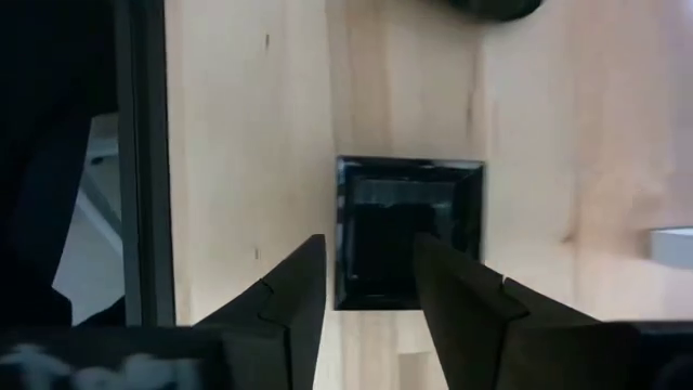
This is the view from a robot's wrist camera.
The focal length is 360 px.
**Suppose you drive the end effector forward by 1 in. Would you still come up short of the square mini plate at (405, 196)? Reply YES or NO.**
YES

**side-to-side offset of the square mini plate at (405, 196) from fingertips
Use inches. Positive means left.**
-0.5

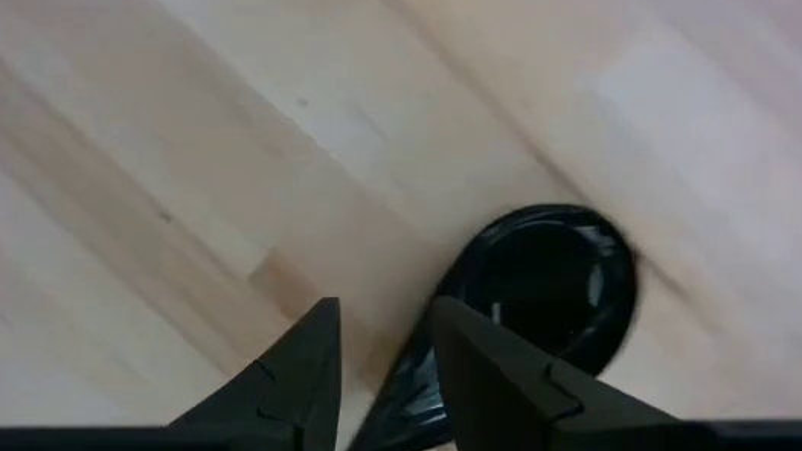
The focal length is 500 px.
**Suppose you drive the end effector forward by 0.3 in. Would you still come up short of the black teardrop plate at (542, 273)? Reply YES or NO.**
YES

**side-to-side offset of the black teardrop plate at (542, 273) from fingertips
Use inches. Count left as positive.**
-1.5

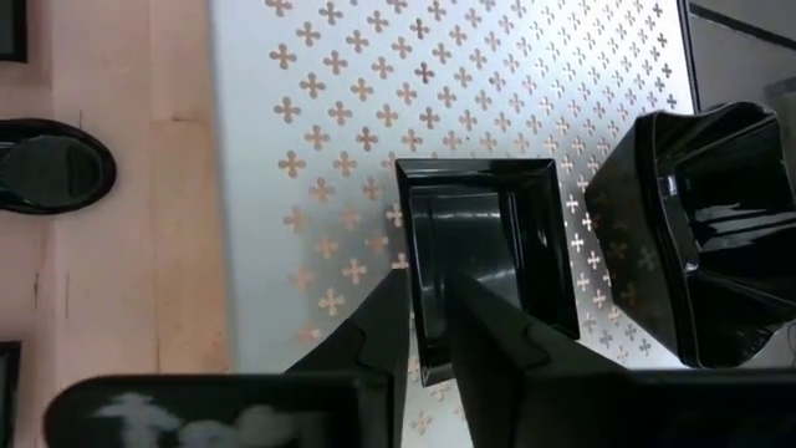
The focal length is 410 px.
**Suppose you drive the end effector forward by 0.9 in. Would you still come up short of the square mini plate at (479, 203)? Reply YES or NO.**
YES

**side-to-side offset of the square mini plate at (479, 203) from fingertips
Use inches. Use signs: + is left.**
-0.7

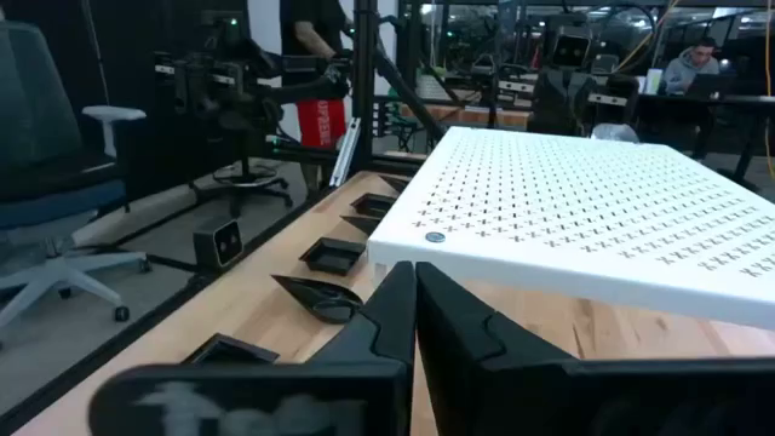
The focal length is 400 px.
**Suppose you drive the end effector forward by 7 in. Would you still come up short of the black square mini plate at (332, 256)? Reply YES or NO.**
YES

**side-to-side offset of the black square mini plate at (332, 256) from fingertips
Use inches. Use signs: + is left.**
2.9

